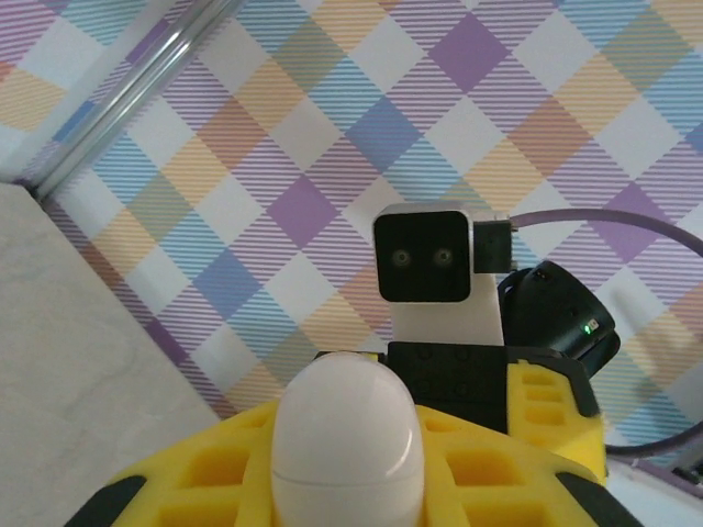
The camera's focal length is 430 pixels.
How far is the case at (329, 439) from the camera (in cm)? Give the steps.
True size ≈ 2.2 cm
Edge pixels: (272, 439), (421, 439)
Size in pixels = 421 - 272 = 149 px
Distance = focal length × true size / size in pixels = 430 × 2.2 / 149 = 6.3 cm
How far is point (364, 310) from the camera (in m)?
0.693
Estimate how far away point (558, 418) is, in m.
0.127
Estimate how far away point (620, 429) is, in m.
0.658
